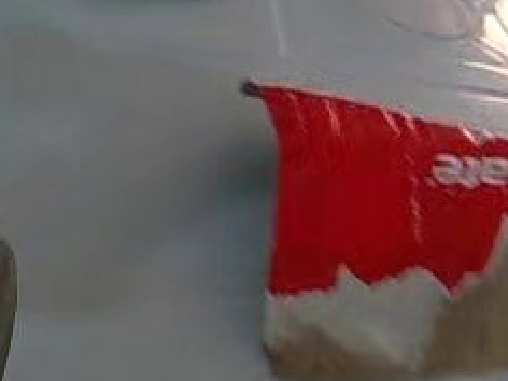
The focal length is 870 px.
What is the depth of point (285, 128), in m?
0.18
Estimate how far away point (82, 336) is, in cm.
15.2
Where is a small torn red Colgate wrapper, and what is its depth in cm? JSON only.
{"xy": [425, 235], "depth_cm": 18.0}
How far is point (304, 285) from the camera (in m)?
0.17
